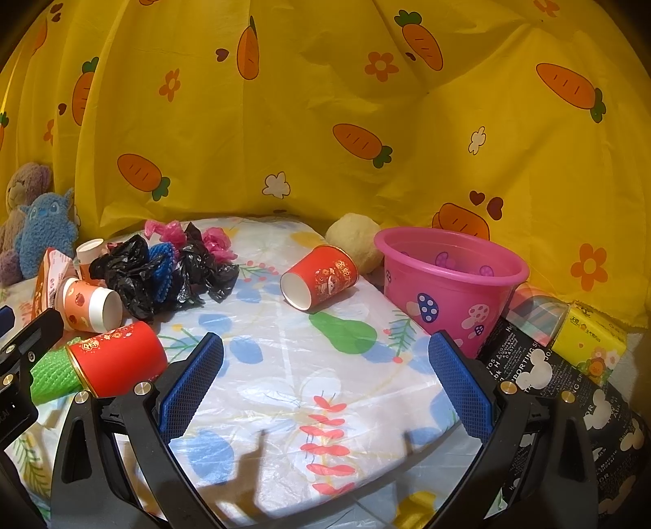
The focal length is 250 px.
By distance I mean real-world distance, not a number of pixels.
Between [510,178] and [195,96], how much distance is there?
674mm

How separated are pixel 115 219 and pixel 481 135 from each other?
2.776 ft

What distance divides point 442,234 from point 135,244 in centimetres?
48.7

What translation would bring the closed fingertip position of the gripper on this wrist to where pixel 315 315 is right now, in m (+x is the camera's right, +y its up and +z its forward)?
(-0.011, -0.023, 0.170)

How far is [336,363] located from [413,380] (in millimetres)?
77

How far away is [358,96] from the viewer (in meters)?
0.526

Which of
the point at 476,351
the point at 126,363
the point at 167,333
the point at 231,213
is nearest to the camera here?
the point at 126,363

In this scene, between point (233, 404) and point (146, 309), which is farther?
point (146, 309)

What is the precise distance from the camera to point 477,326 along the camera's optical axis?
0.271 meters

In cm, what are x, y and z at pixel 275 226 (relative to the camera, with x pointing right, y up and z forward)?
(-10.4, 8.5, 52.8)

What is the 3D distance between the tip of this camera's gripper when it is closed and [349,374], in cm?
11.3

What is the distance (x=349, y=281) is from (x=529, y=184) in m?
0.415

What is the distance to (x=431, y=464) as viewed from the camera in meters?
0.178

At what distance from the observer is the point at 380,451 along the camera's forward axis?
14.6cm

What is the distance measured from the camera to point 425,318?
0.290 m

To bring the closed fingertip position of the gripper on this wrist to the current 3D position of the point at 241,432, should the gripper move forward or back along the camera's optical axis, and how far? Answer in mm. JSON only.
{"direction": "forward", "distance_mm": 25}

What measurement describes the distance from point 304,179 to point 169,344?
45.7 cm

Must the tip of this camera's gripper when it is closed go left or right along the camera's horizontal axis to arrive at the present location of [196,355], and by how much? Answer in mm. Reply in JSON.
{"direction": "left", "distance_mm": 51}

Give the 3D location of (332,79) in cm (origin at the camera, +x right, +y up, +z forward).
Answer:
(2.2, 46.6, 50.1)

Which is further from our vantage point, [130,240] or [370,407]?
[130,240]

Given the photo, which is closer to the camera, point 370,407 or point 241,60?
point 370,407

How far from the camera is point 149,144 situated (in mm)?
443

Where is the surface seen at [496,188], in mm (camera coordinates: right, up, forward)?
(366, 166, 420)

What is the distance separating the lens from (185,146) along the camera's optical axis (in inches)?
17.65

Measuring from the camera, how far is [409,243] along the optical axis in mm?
436

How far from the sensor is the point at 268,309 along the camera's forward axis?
306mm

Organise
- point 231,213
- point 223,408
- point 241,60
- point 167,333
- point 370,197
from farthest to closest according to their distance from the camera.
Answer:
point 370,197
point 231,213
point 241,60
point 167,333
point 223,408
